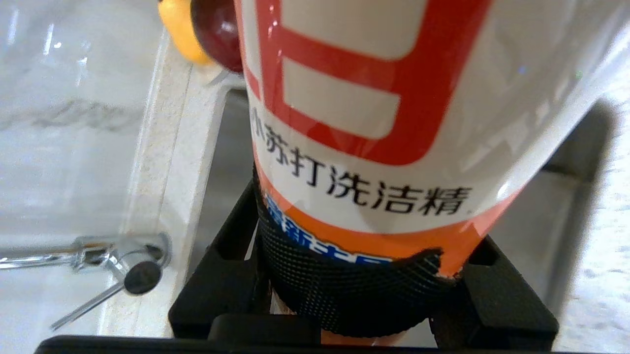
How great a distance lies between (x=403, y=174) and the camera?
0.053 meters

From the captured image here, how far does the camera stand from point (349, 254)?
6.8cm

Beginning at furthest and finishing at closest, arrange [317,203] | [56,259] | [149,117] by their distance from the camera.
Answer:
[149,117] → [56,259] → [317,203]

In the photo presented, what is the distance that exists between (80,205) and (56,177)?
4.8 centimetres

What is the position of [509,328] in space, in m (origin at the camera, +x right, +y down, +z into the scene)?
(0.044, 0.033, 0.072)

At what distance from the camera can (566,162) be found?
0.196 meters

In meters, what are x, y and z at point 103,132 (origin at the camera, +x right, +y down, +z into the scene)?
(-0.296, -0.068, 0.442)

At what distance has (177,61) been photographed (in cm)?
48.4

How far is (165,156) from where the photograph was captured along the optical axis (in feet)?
1.642

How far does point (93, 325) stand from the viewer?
0.491m

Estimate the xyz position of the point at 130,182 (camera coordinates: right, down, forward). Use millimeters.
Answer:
(-279, 0, 479)

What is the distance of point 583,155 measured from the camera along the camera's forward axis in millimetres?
189

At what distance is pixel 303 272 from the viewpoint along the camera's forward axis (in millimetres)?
77

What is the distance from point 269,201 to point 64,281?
0.520m

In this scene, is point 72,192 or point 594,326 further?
point 72,192

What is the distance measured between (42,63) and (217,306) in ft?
1.521

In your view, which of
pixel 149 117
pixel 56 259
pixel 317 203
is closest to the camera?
pixel 317 203

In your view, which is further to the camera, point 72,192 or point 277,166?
point 72,192

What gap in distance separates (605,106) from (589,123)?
1.1 centimetres

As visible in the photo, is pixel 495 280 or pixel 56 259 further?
pixel 56 259

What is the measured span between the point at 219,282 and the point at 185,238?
1.385 feet

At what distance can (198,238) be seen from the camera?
0.464 m

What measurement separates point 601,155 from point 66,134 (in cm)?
54.0
